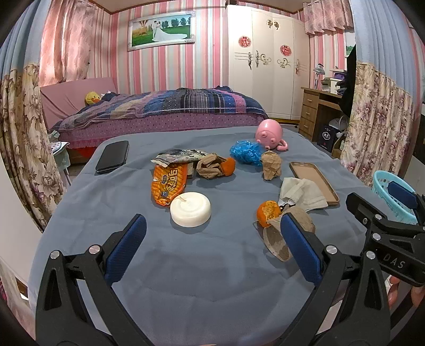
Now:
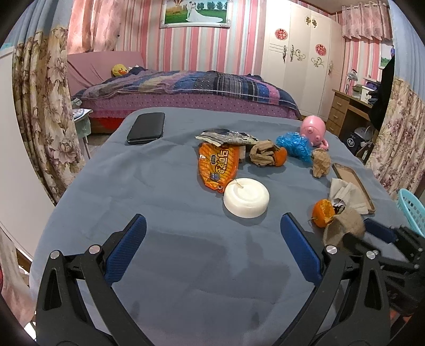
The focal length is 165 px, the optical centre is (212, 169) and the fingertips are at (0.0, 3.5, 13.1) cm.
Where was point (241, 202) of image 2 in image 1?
[184, 213]
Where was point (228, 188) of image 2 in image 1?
[173, 203]
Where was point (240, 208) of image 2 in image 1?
[183, 219]
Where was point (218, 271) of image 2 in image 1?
[162, 273]
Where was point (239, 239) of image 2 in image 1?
[180, 245]
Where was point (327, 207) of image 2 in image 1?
[272, 208]
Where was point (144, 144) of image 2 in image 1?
[109, 172]
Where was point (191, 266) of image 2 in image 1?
[141, 269]
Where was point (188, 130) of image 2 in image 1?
[146, 154]
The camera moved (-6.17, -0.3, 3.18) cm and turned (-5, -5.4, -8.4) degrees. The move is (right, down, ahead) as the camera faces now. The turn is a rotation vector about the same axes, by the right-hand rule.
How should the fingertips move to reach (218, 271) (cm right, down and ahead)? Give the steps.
In image 1: (162, 273)
Lens distortion: too large to triangulate
Depth by eye ≈ 13.5 cm
Right of the camera ≈ 0.6 cm
Down from the camera ≈ 9.7 cm
Offset = (right, down, depth) - fingertips = (0.6, 9.7, 13.5) - (0.0, 3.5, 13.1) = (0.6, 6.2, 0.4) cm
Would the fingertips close on that exact spot? no
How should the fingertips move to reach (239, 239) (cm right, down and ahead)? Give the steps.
In image 1: (180, 245)
Lens distortion: too large to triangulate
Depth by eye ≈ 16.7 cm
Right of the camera ≈ 3.0 cm
Down from the camera ≈ 7.6 cm
Offset = (right, down, depth) - fingertips = (3.0, 7.6, 16.7) - (0.0, 3.5, 13.1) = (3.0, 4.1, 3.6) cm
Would the fingertips close on that exact spot? no
